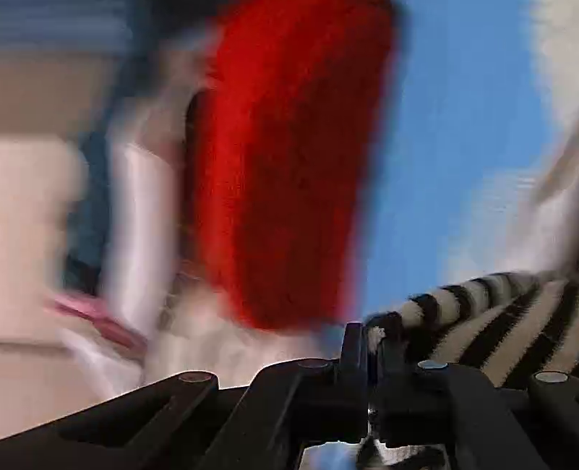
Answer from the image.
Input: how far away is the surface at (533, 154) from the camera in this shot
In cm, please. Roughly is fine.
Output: 35 centimetres
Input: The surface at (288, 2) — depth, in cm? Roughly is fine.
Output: 71 centimetres
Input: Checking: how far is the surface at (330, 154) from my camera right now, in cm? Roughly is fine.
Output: 78 centimetres
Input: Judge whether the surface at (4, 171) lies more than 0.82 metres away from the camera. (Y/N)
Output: Y
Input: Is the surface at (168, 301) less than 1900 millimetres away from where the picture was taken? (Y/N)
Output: Y
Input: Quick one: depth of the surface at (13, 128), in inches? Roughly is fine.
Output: 52 inches
